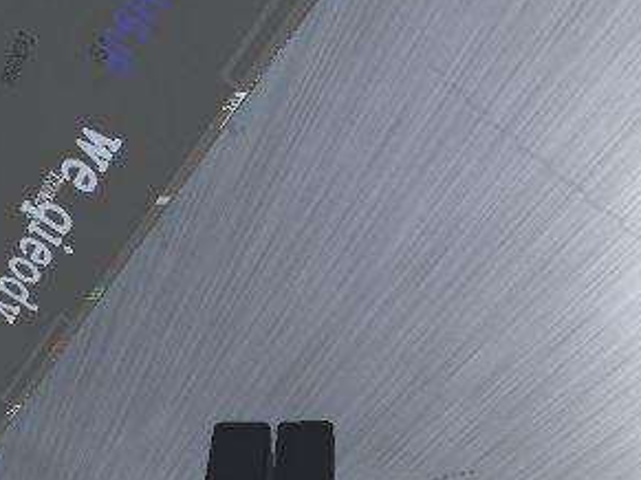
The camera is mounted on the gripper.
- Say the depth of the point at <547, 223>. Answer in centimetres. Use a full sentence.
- The distance from the camera to the point at <547, 223> is 8.8 cm.
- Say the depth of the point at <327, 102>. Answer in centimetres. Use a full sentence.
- The distance from the camera to the point at <327, 102> is 8.7 cm.
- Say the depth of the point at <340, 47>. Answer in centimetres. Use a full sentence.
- The distance from the camera to the point at <340, 47> is 8.2 cm.
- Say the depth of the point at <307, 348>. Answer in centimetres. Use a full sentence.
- The distance from the camera to the point at <307, 348> is 11.4 cm.
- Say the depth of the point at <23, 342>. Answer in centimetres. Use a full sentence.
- The distance from the camera to the point at <23, 342> is 9.5 cm.
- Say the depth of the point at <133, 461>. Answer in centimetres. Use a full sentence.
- The distance from the camera to the point at <133, 461> is 14.9 cm.
